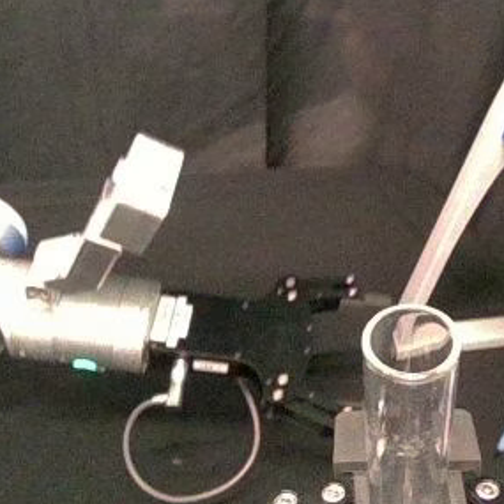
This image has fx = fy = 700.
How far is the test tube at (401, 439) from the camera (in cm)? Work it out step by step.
Real span ≈ 1.8 cm
Edge pixels: (366, 439), (448, 439)
Span in the image = 448 − 366 = 82 px
Distance from the camera = focal length × real span ÷ span in the image = 700 × 1.8 ÷ 82 = 15.4 cm
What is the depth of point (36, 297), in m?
0.388
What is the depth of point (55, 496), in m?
0.443
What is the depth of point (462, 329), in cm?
62.2
